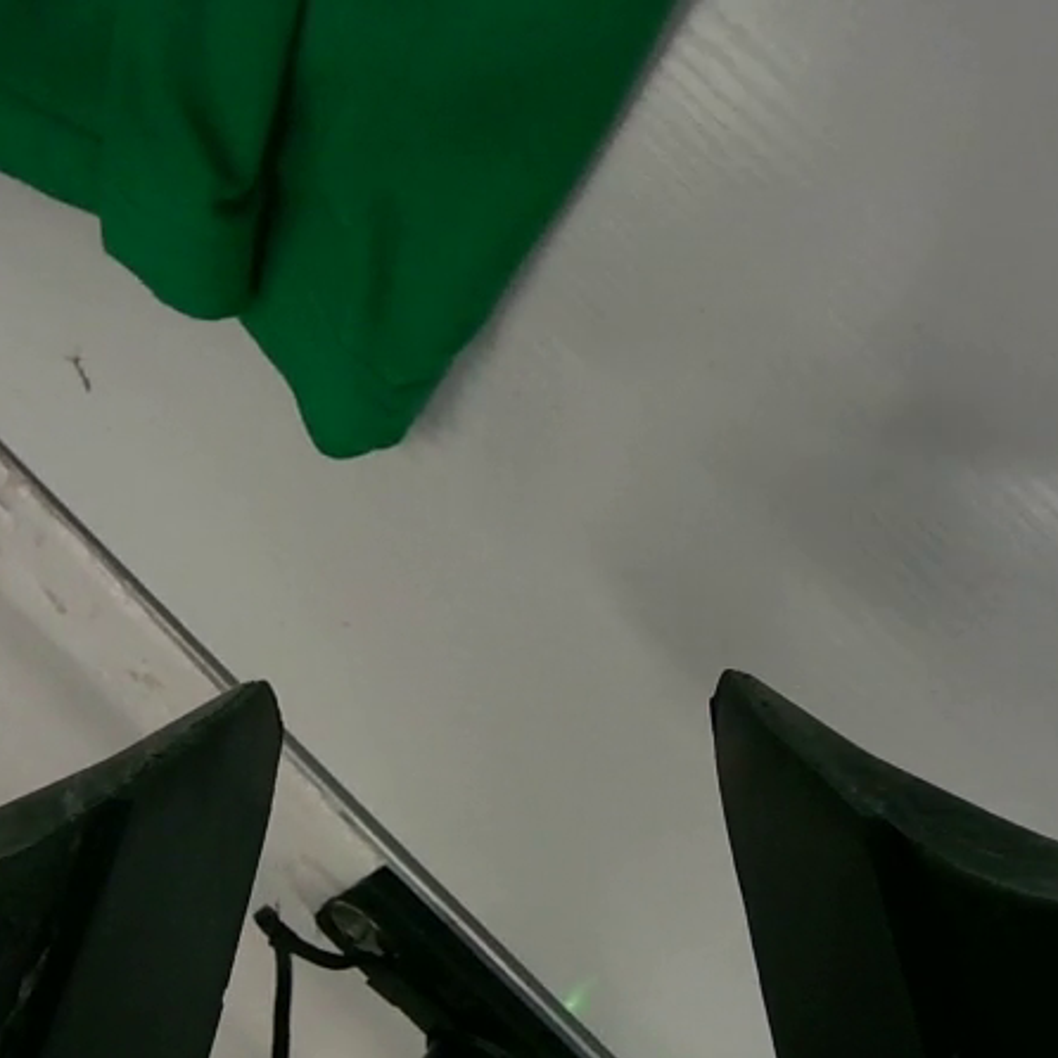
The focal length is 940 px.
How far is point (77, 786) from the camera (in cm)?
10.0
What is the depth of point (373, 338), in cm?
20.1
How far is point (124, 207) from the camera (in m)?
0.206
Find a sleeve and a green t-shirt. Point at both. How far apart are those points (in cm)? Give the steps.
Sleeve: at (195, 65), depth ≈ 18.2 cm
Green t-shirt: at (338, 176), depth ≈ 19.2 cm
Offset in the image plane ≈ 3.2 cm
Depth offset = 19.2 - 18.2 = 1.0 cm
Straight-line distance = sqrt(offset in the image plane^2 + depth offset^2) = sqrt(3.2^2 + 1.0^2) = 3.4 cm
